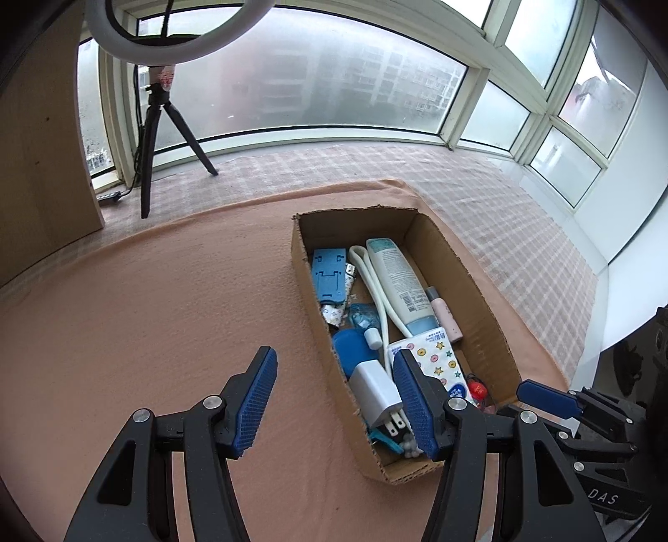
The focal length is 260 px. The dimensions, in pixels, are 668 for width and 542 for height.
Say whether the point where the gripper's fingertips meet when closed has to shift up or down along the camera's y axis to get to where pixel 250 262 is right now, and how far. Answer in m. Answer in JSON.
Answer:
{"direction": "up", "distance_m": 0.060}

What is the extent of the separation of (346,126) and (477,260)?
1.404 ft

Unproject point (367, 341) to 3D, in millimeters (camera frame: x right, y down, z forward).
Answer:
(29, 50, 222)

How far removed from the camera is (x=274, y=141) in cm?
44.1

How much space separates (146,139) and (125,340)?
10.06 inches

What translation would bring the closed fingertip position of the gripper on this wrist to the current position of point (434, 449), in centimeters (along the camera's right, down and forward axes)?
(2.9, 1.3, -7.1)

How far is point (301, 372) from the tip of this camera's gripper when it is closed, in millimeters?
102

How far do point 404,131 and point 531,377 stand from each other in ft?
2.214

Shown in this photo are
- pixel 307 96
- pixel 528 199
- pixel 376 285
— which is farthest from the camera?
pixel 528 199

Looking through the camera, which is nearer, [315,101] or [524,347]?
[524,347]

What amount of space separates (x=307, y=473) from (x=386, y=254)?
230mm

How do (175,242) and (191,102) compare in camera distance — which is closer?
(175,242)

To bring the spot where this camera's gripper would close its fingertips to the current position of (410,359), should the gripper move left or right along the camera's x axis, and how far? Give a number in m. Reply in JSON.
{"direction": "right", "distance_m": 0.033}

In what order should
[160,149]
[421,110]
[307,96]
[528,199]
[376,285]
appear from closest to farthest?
1. [376,285]
2. [160,149]
3. [307,96]
4. [421,110]
5. [528,199]

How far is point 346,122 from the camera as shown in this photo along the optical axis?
1.716ft

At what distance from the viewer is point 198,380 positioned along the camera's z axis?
0.192 meters

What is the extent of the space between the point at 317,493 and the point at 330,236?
10.04 inches

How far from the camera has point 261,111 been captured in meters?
0.406

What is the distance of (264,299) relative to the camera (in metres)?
0.254

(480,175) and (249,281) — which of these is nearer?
(249,281)

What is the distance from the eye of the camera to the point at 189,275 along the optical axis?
249mm

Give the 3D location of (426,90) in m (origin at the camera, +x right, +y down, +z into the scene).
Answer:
(0.253, -0.539, 0.522)

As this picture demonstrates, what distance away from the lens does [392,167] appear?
49.4 centimetres

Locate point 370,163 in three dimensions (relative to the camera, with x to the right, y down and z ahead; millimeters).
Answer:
(73, -250, 482)

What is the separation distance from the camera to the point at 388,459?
0.183 metres

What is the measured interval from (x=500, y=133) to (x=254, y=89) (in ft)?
3.465

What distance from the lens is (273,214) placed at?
12.93 inches
